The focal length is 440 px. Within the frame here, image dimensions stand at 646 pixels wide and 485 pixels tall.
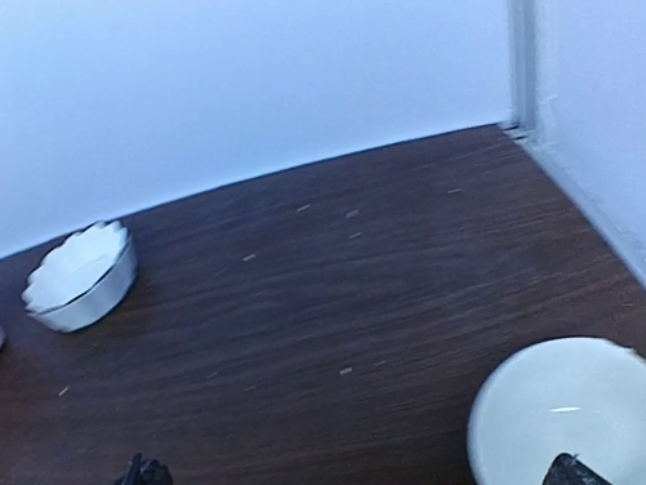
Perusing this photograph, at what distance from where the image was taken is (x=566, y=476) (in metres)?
0.077

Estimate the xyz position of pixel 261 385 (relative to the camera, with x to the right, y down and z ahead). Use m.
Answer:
(-0.046, 0.104, 0.308)

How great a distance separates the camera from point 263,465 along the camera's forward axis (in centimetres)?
25.7

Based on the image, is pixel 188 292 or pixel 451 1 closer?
pixel 188 292

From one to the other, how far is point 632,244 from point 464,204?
180mm

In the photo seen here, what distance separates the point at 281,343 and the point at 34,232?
0.518 m

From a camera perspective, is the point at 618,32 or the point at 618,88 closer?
the point at 618,32

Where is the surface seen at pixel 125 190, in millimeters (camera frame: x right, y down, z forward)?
(-280, -75, 576)

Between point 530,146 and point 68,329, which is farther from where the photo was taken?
point 530,146

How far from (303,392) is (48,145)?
0.499 m

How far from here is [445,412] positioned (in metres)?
0.257

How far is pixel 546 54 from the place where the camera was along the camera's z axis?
1.543 ft

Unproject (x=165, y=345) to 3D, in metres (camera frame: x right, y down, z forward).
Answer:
(-0.139, 0.089, 0.360)

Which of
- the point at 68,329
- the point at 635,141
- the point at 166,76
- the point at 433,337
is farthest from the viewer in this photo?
the point at 166,76

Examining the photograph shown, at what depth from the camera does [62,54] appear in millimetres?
455

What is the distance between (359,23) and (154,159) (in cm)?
31.6

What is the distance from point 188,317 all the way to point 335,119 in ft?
1.020

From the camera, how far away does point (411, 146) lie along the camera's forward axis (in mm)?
526

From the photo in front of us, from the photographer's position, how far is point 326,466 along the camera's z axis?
24.8cm

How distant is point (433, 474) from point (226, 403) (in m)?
0.156

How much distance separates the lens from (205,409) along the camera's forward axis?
0.301 m

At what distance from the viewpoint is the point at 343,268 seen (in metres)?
0.383

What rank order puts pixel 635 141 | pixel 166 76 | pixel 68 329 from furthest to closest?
pixel 166 76 > pixel 68 329 > pixel 635 141
